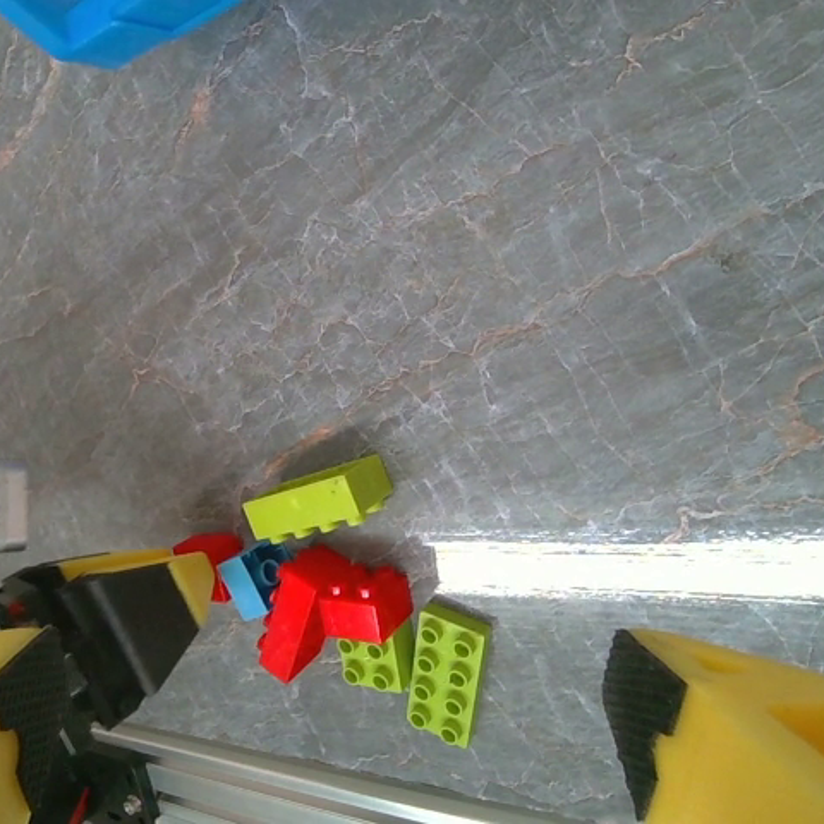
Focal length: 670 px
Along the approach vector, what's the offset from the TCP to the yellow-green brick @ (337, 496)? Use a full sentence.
The yellow-green brick @ (337, 496) lies ahead of the gripper tips, along the gripper axis, by 17.5cm.
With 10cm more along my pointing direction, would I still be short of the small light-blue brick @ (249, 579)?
yes
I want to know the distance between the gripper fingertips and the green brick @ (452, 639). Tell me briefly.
Straight-line range from the fingertips to the green brick @ (452, 639): 22.5cm.
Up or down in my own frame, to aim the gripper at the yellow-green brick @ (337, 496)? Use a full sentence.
To aim directly at the yellow-green brick @ (337, 496), the end effector must shift, in its own frame, down.
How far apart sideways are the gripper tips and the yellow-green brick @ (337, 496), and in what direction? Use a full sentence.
I need to move sideways to line up with the yellow-green brick @ (337, 496), and the move is 0.2cm right.
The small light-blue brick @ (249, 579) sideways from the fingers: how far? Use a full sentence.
For the fingers to line up with the small light-blue brick @ (249, 579), the hand should shift 4.1cm left.
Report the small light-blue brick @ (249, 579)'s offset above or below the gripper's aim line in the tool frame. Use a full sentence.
In the gripper's own frame, the vertical correction needed to align with the small light-blue brick @ (249, 579) is 14.9cm down.
